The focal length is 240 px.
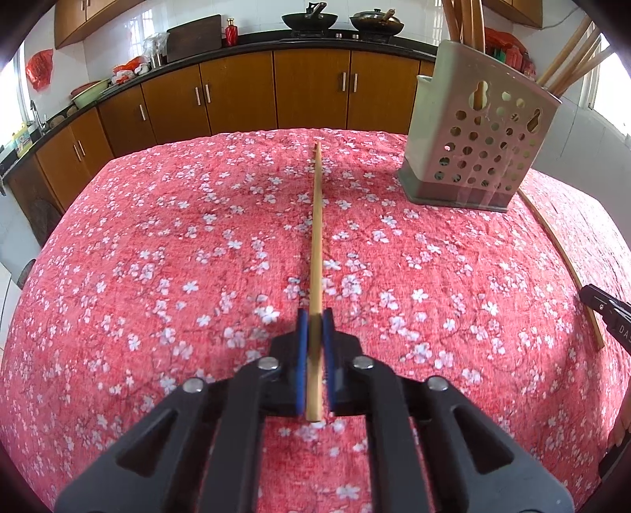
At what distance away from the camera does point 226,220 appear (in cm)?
17.8

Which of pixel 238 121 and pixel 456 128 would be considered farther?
pixel 238 121

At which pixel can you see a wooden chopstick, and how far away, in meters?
(316, 236), 0.160 meters

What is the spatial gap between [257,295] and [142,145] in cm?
156.8

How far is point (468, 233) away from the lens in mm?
174

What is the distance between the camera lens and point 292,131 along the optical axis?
0.284m

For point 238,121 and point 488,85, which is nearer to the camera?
point 488,85

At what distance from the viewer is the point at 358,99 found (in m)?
1.052

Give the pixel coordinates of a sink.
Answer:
(35, 118)

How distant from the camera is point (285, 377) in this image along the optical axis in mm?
74

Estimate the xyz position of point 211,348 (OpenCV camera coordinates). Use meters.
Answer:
(-0.056, 0.049, 0.117)

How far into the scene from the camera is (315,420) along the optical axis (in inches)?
3.59

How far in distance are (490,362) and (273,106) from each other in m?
1.312

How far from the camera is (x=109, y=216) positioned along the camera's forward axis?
0.616 feet

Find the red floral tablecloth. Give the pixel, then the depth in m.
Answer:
(157,257), 0.155 m

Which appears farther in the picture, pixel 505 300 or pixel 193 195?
pixel 193 195

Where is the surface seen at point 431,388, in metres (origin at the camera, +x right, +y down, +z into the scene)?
(0.037, 0.042, 0.063)

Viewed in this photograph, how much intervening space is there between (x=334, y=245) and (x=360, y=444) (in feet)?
0.402

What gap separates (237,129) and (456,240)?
4.279 feet

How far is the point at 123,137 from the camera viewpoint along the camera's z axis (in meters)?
1.008

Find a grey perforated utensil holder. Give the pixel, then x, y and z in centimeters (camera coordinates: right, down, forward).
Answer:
(473, 130), at (12.0, -9.6, 13.6)
